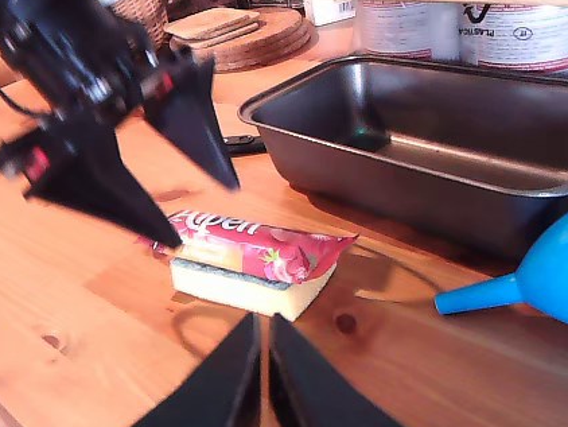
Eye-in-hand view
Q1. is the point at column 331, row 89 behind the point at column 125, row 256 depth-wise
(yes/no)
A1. Yes

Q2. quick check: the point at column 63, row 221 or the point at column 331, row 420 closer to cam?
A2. The point at column 331, row 420

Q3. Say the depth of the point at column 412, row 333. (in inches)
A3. 13.5in

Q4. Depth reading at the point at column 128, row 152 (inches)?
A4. 25.0in

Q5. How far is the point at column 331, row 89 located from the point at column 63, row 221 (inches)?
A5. 10.9in

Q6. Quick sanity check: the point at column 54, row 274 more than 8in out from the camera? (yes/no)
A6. Yes

